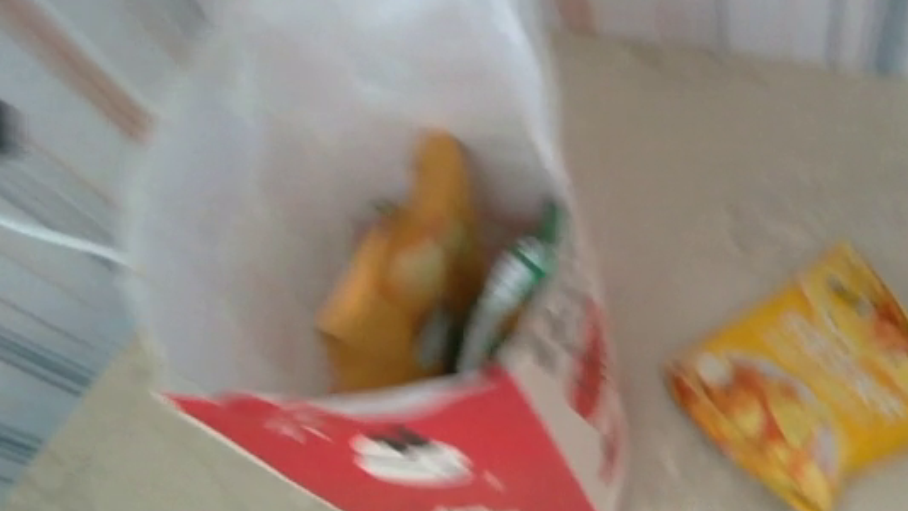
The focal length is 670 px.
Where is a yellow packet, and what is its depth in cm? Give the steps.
Position in the image: (827, 382)
Opposite edges: (769, 300), (877, 457)
Apparent span = √((877 − 769)² + (457 − 300)²) = 191 px
Real span ≈ 11.8 cm
Depth = focal length × real span / apparent span = 670 × 11.8 / 191 = 41.4 cm
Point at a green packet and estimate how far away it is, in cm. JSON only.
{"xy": [523, 264], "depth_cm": 30.1}
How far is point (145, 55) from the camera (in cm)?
60.7
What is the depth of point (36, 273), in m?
0.588
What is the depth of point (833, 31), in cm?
50.2
